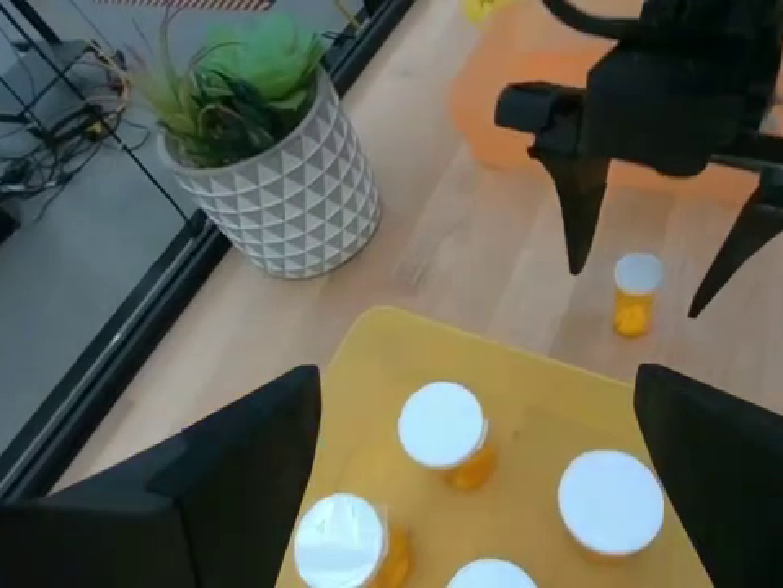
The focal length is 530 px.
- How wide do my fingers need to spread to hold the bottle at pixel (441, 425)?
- ~4.0 cm
